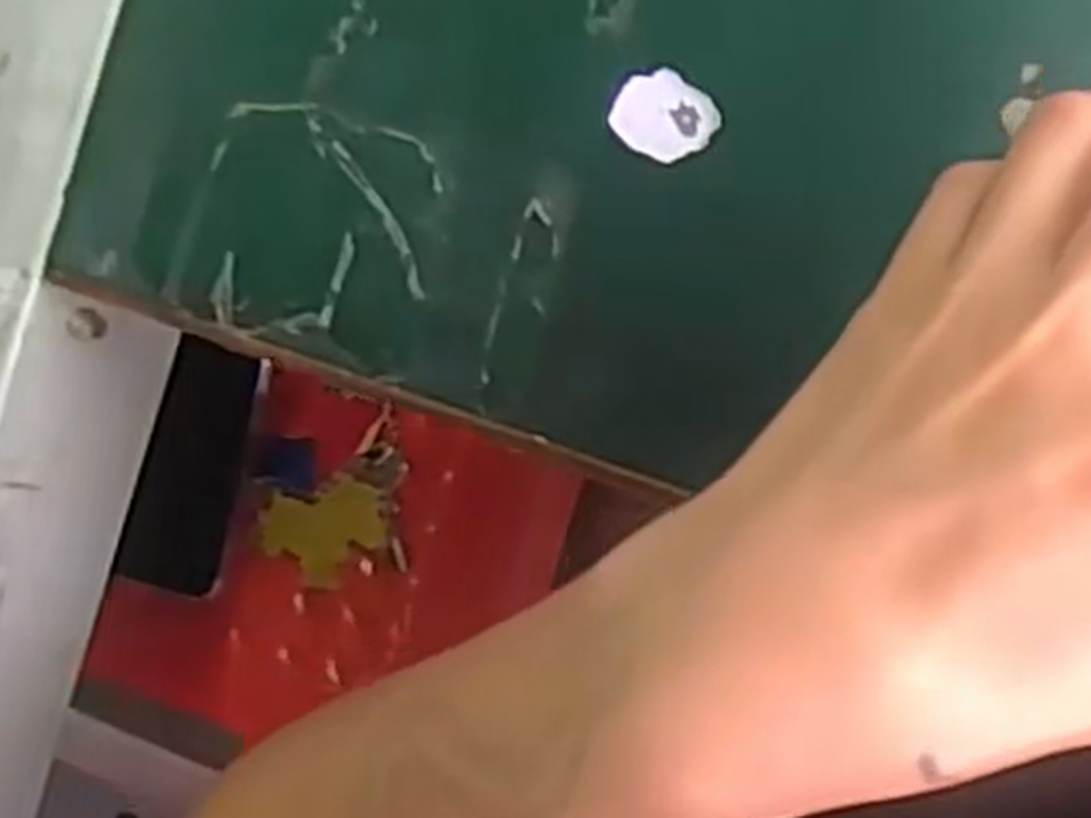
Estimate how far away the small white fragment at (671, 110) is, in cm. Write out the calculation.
Edge pixels: (620, 84), (707, 147)
Real span: about 2.2 cm
Span in the image = sqrt((707 - 620)^2 + (147 - 84)^2) = 107 px
Focal length: about 1310 px
Depth = focal length * real span / span in the image = 1310 * 2.2 / 107 = 26.9 cm
